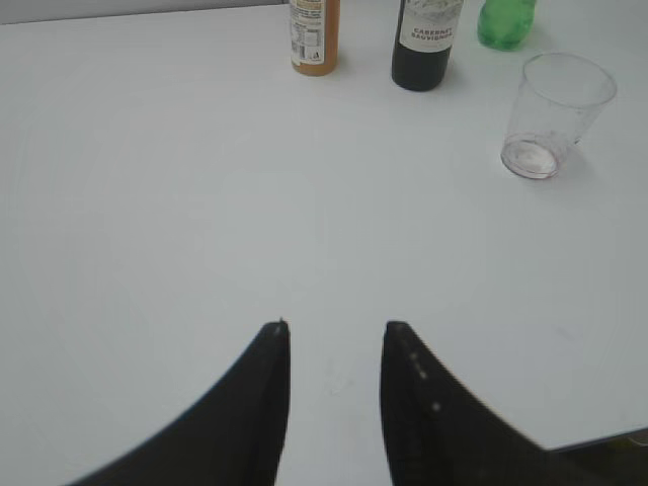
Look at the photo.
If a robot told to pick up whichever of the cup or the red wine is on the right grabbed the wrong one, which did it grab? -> the red wine
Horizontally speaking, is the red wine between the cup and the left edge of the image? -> yes
